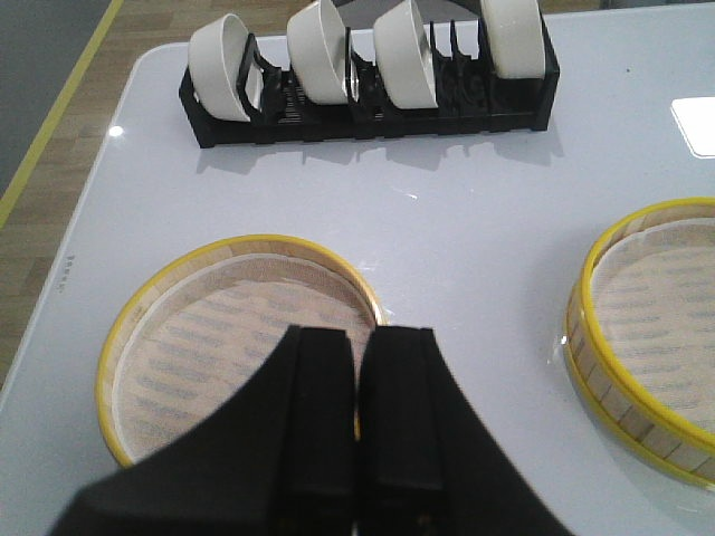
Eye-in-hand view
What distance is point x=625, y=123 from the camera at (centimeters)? 61.5 cm
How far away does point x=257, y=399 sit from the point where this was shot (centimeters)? 8.6 cm
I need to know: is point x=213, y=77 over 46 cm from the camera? Yes
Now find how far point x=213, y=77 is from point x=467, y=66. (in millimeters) 297 mm
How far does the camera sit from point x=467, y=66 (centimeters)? 66.1 cm
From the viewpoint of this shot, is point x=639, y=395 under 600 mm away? Yes
